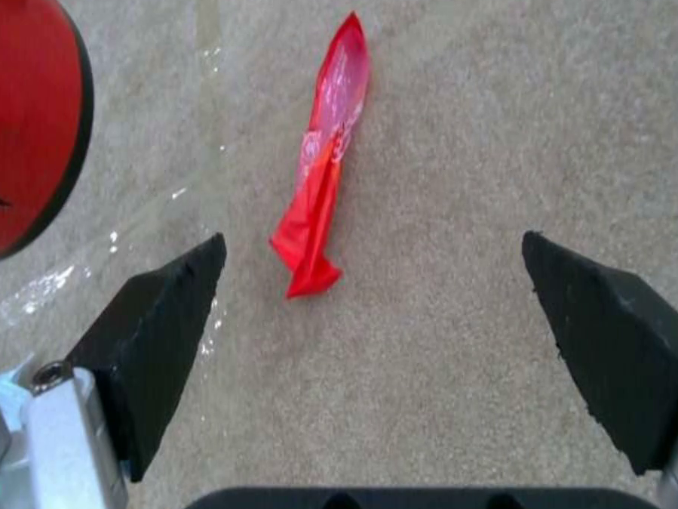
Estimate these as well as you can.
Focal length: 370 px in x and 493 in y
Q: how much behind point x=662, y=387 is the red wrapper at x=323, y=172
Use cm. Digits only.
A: 23.0
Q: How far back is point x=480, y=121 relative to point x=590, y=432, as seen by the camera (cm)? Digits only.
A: 9.5
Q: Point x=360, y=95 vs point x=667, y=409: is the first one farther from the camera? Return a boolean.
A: True
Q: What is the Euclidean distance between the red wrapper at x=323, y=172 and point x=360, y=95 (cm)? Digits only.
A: 8.5
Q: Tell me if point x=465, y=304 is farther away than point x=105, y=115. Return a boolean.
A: False
